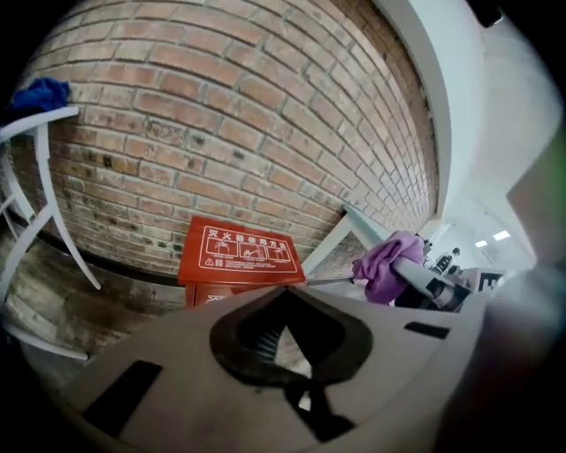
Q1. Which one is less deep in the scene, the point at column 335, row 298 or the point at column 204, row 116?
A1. the point at column 335, row 298

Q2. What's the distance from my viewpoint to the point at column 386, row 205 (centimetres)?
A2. approximately 71.2 centimeters

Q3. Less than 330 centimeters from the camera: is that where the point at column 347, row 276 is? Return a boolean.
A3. true

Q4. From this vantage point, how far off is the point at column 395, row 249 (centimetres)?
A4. approximately 15.6 centimeters

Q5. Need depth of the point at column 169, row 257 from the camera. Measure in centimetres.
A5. approximately 45.8 centimeters

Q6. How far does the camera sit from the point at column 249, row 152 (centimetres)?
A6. approximately 32.4 centimeters

